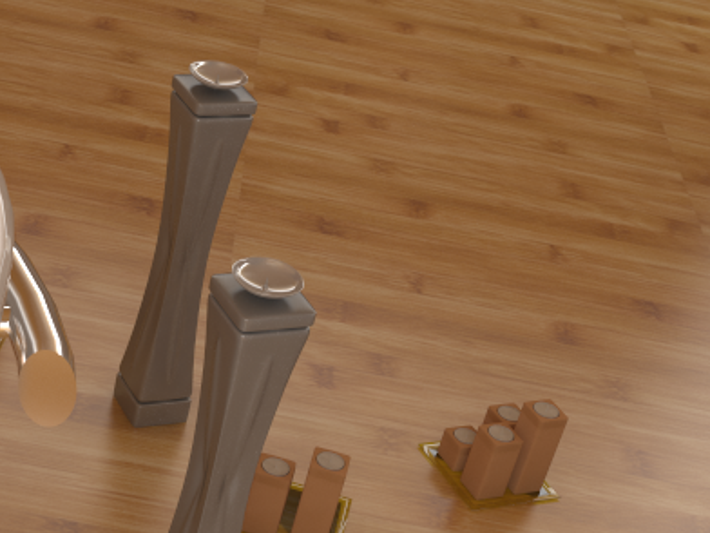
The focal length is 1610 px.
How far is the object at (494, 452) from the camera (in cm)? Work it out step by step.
Endpoints: (422, 448), (557, 448)
True size ≈ 17.7 cm
Size in pixels = 557 − 422 = 135 px
Depth = focal length × true size / size in pixels = 1610 × 17.7 / 135 = 211.1 cm
